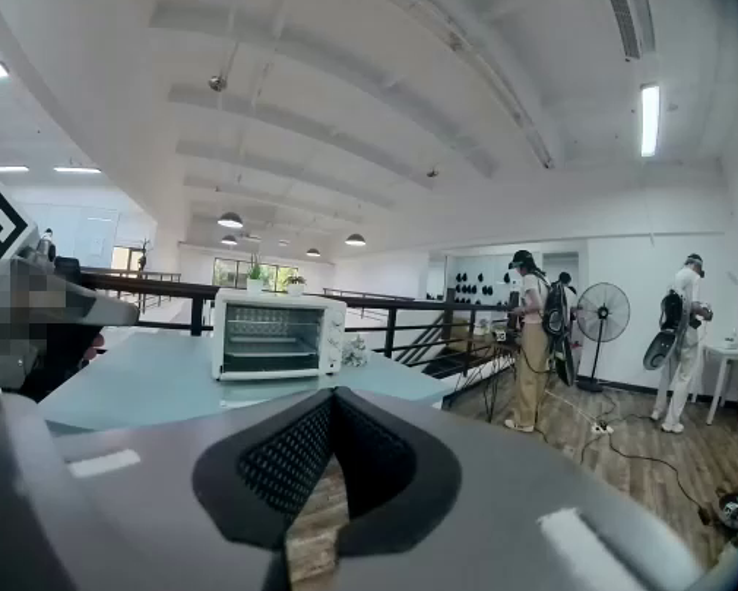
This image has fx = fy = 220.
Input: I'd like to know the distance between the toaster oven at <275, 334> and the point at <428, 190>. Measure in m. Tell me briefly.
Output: approx 5.01 metres
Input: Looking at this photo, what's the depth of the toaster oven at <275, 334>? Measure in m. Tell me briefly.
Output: Its depth is about 0.85 metres.
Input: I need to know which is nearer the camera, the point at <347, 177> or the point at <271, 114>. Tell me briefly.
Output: The point at <271, 114> is closest.
